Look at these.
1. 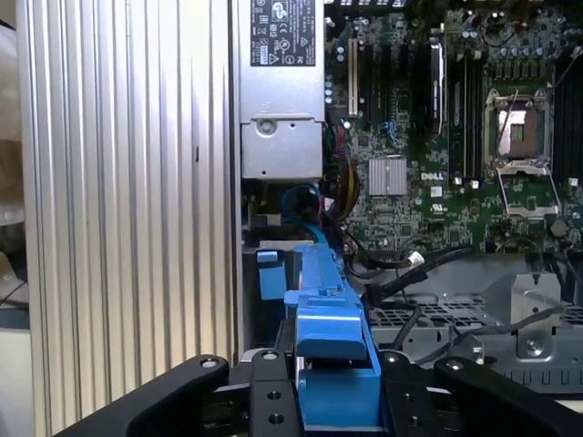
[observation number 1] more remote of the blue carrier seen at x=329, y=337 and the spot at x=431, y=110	spot at x=431, y=110
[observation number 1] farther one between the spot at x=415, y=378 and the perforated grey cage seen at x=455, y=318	perforated grey cage seen at x=455, y=318
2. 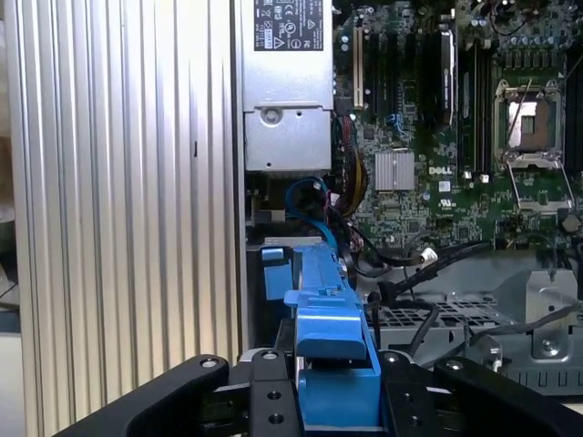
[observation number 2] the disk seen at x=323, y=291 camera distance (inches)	5.7
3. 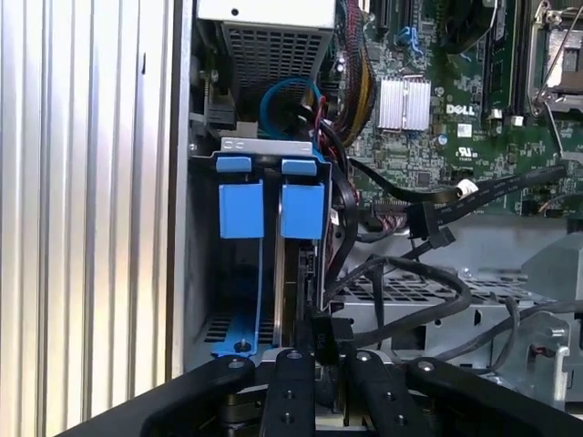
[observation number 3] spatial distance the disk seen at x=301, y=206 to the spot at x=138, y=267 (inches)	8.3
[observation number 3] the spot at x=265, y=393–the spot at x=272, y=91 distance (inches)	7.1
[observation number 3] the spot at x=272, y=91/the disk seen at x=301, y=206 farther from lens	spot at x=272, y=91
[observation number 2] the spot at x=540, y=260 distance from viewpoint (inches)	16.8
